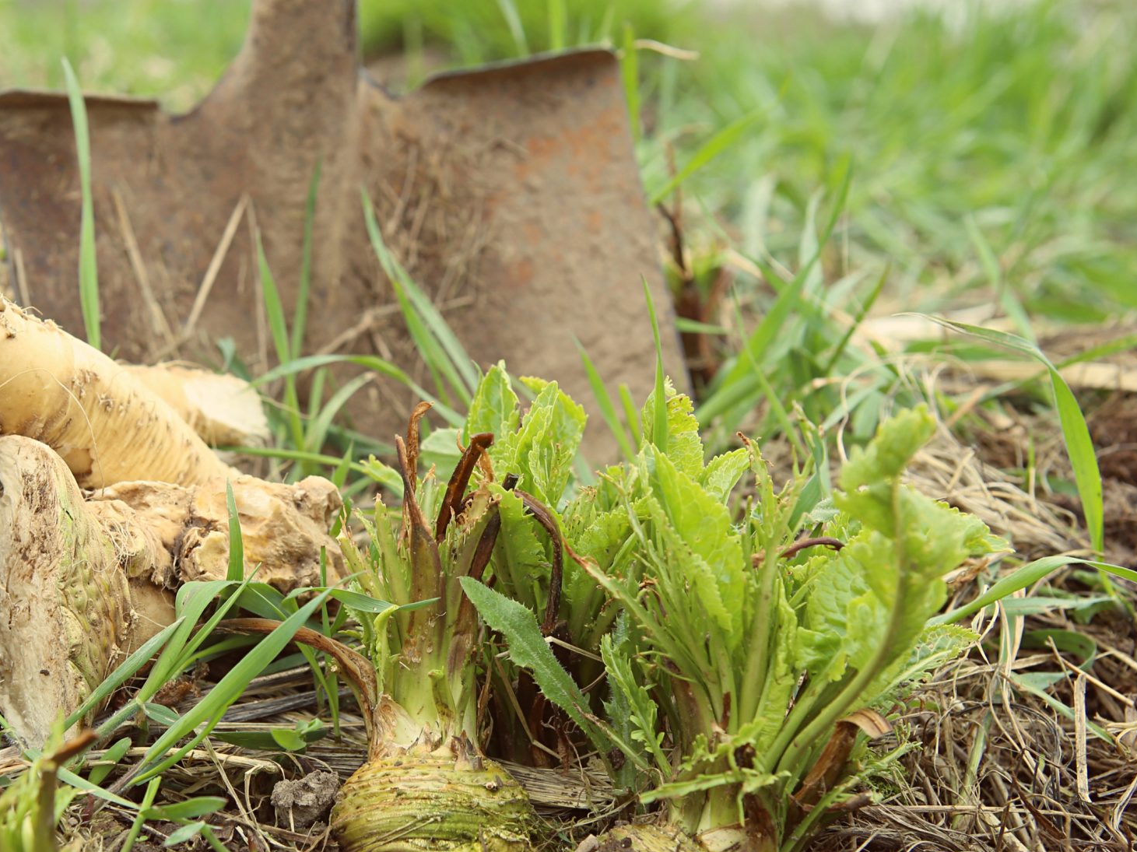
extra depth of the green leaf at (1069, 429) over the leafy green plant at (771, 632): 9.3 centimeters
distance from camera to the green grass blade at (85, 212): 49.1 centimeters
the green root top at (433, 835) observed depth: 34.3 centimeters
far object the spot at pixel (509, 344) vs the spot at pixel (365, 799): the spot at pixel (509, 344)
the spot at pixel (314, 107) observed depth: 60.1 centimeters
the spot at pixel (33, 351) observed depth: 40.1 centimeters
